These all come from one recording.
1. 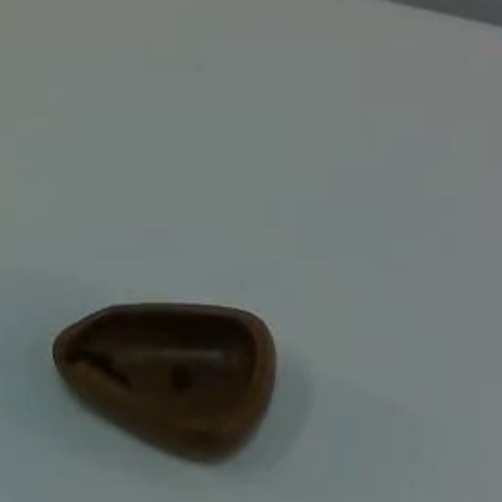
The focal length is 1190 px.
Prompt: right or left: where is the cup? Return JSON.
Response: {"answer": "left"}

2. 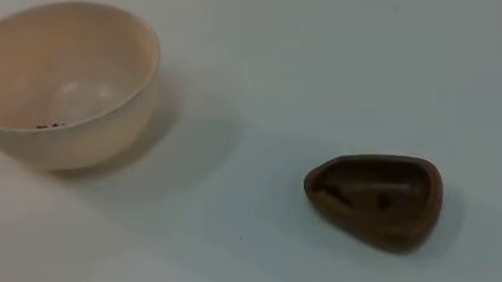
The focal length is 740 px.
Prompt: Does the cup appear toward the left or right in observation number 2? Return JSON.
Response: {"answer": "right"}

